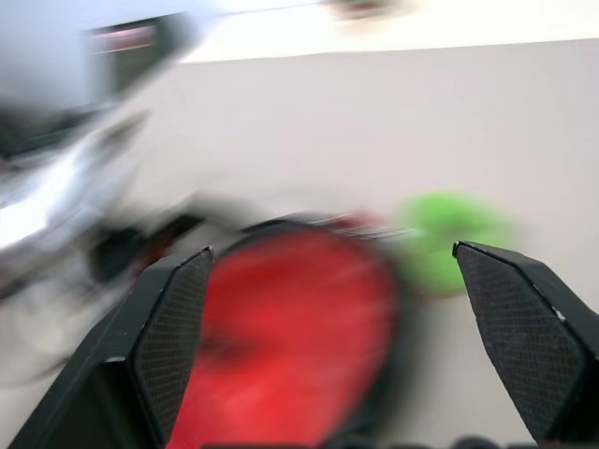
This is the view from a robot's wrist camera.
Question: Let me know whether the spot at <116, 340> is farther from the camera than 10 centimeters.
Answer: No.

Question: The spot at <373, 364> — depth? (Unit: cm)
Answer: About 20 centimeters.

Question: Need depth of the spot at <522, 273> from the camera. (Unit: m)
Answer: About 0.08 meters.

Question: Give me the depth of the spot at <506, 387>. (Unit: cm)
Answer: About 8 centimeters.

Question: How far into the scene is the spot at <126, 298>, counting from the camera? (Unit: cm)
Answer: About 7 centimeters.

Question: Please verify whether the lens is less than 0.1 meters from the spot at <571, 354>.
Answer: Yes.

